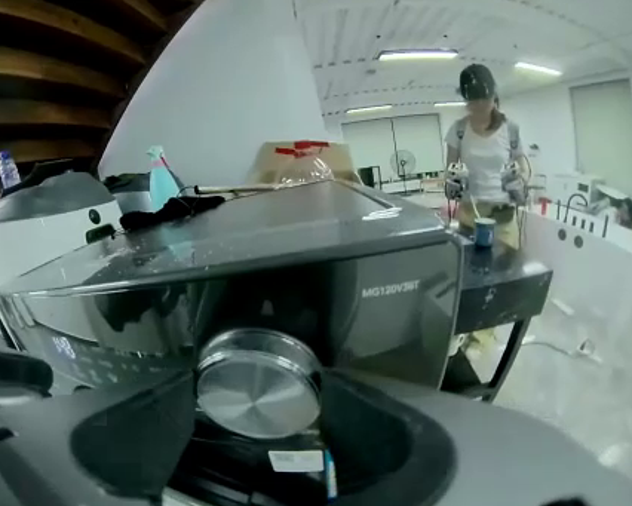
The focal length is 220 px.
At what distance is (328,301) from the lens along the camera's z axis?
3.89 inches

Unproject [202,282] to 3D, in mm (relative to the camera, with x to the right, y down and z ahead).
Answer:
(-51, 14, 92)

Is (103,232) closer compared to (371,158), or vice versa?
(103,232)

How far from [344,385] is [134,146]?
192.6 cm

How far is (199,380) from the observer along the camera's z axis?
9.3 cm

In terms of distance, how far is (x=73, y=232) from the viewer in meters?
0.393

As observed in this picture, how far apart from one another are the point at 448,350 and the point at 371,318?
53mm

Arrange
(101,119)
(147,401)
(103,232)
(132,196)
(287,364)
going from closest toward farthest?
(147,401), (287,364), (103,232), (132,196), (101,119)

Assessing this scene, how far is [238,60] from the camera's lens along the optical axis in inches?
45.07

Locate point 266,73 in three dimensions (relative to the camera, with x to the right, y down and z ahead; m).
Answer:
(-0.259, -1.174, 1.224)

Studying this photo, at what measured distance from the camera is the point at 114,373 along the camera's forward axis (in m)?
0.103

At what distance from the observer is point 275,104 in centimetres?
131.5

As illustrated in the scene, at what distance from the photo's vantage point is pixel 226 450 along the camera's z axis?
12.9 centimetres

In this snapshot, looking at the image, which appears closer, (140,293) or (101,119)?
(140,293)

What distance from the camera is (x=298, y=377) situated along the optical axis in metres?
0.086

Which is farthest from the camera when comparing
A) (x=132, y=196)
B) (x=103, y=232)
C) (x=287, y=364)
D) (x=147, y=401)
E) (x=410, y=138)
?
(x=410, y=138)

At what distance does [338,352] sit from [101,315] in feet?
0.454

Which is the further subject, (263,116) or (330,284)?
(263,116)

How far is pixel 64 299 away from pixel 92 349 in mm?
42

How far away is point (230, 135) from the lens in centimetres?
132.2

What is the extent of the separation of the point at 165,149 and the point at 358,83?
14.474 ft

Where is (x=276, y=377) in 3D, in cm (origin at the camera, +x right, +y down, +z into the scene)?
(-1.4, 5.2, 8.5)

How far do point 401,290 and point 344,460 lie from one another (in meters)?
0.075
